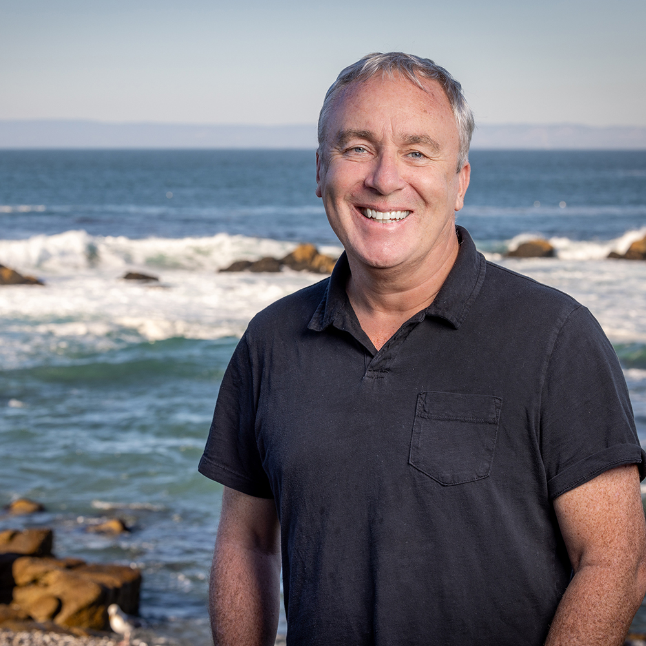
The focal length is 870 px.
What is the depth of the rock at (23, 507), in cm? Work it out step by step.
Edge pixels: (6, 508), (44, 508)
Physical size ≈ 38.5 cm
Size in the image = 44 - 6 = 38 px
Depth = focal length * physical size / size in the image = 870 * 38.5 / 38 = 881.4 cm
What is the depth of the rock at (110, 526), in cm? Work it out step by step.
Edge pixels: (87, 531), (123, 520)
Physical size ≈ 35.7 cm
Size in the image = sqrt((123 - 87)^2 + (531 - 520)^2) = 38 px
Depth = focal length * physical size / size in the image = 870 * 35.7 / 38 = 817.3 cm
